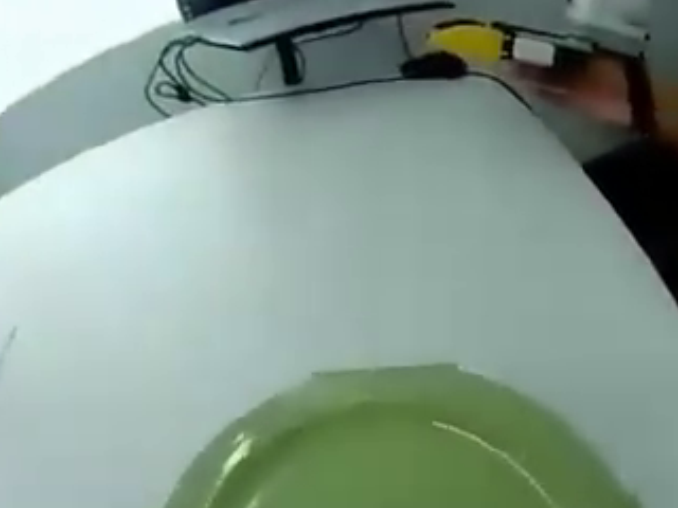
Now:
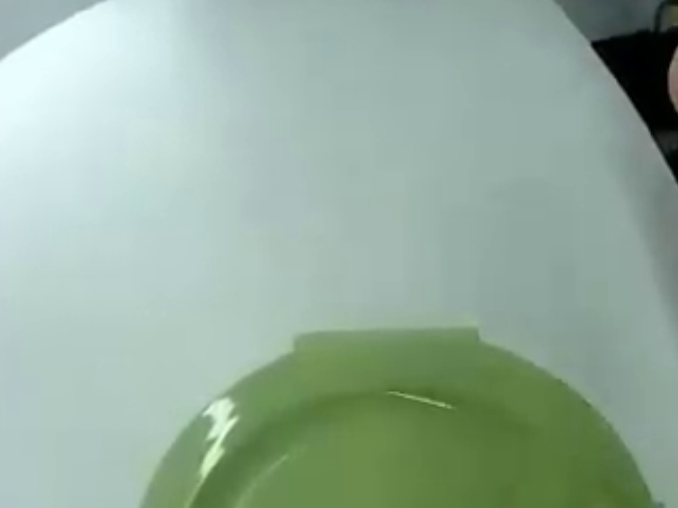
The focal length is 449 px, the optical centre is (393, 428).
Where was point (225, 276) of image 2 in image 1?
[254, 329]
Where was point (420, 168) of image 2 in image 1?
[424, 245]
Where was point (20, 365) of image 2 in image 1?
[61, 395]
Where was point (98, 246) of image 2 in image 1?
[144, 303]
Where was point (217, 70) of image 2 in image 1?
[254, 168]
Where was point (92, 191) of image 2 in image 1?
[142, 259]
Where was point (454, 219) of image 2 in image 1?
[452, 283]
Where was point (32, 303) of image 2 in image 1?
[80, 345]
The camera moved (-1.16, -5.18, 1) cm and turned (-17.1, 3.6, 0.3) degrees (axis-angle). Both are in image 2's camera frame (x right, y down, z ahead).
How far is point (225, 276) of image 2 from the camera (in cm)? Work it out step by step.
Same point in image 1: (254, 329)
Lens distortion: too large to triangulate
Depth ≈ 21.0 cm
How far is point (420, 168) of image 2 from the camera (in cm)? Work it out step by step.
Same point in image 1: (424, 245)
Lens distortion: too large to triangulate
Depth ≈ 22.0 cm
